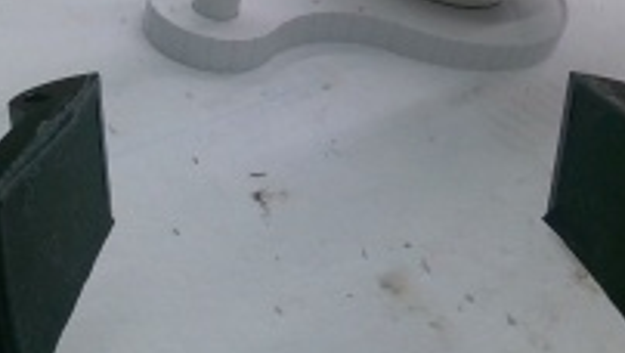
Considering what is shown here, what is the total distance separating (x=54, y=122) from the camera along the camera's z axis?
0.274 ft

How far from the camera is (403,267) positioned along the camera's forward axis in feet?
0.733

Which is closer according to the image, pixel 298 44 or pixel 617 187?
pixel 617 187

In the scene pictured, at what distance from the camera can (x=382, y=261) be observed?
223 mm

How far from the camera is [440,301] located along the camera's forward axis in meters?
0.218

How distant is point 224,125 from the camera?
9.89 inches

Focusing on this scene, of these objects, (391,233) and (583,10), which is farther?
(583,10)

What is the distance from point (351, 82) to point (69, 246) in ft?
0.715

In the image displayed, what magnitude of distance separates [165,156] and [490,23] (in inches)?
7.55

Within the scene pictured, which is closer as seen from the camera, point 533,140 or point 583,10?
point 533,140

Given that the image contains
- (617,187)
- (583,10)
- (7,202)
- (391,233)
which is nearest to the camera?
(7,202)

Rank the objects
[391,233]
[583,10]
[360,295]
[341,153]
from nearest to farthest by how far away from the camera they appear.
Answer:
[360,295], [391,233], [341,153], [583,10]

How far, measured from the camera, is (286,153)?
249 mm

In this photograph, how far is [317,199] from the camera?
9.26 inches

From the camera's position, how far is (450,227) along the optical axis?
9.56 inches

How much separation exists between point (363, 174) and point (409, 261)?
0.132 ft

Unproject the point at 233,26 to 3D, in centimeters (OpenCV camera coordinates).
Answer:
(-3.3, -6.4, 27.8)

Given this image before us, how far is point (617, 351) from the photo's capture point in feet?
0.729

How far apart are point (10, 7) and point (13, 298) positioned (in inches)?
9.25

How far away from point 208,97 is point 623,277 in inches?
7.55

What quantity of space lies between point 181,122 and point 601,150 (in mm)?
175

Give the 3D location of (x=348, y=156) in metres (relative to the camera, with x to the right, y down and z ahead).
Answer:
(0.013, -0.008, 0.257)

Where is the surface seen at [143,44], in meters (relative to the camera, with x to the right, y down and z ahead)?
(-0.071, -0.055, 0.275)
